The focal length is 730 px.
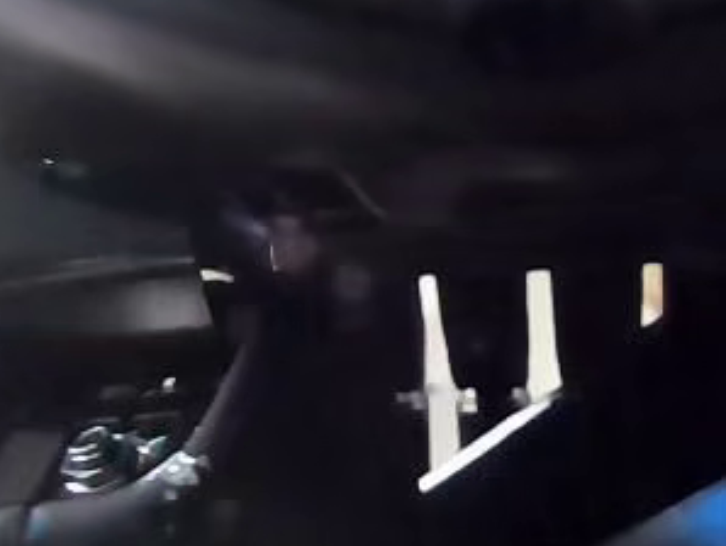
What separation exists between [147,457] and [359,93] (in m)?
0.037

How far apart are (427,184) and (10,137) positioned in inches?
1.38

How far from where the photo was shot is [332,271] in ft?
0.234

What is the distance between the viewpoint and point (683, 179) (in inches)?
2.52

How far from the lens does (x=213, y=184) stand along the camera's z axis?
0.222 ft

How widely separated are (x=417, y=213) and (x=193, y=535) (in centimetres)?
3.3

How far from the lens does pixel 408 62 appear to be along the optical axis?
0.057 m

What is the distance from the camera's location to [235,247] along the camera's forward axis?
0.072 m

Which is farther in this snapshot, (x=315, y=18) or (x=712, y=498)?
(x=712, y=498)

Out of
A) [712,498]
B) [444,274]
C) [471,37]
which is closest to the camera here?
[471,37]

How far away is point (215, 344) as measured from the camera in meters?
0.075

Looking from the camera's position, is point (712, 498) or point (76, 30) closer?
point (76, 30)

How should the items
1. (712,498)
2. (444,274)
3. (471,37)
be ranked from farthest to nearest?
1. (712,498)
2. (444,274)
3. (471,37)

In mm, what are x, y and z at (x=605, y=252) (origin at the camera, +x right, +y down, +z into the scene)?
(24, -2, 71)

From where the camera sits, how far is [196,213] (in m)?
0.071

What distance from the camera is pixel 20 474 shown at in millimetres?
71

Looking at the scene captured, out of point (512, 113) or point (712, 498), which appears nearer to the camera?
point (512, 113)

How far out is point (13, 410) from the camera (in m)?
0.077

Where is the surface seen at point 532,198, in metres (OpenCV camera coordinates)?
(0.015, -0.007, 0.066)

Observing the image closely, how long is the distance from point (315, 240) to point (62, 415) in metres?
0.032

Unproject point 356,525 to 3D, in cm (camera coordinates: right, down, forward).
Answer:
(-0.1, 2.3, 6.6)
